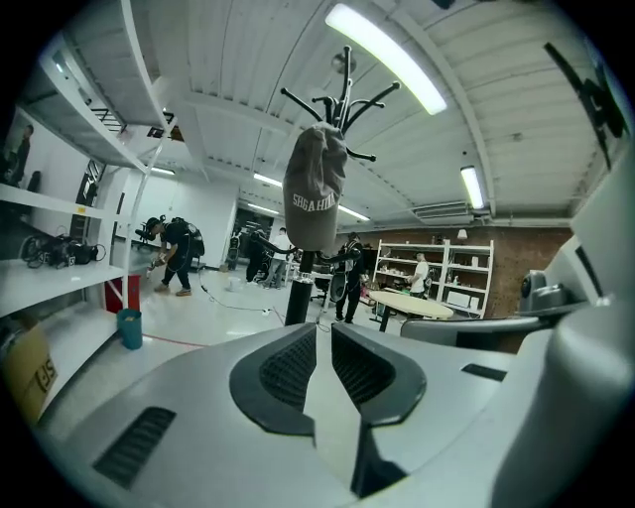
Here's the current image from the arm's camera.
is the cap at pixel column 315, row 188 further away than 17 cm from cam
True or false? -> true
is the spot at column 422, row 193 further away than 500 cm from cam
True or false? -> false
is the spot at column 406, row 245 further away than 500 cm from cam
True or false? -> false
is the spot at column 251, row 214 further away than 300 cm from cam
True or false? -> true
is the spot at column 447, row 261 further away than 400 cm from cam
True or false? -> false
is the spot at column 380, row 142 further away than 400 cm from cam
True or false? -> false
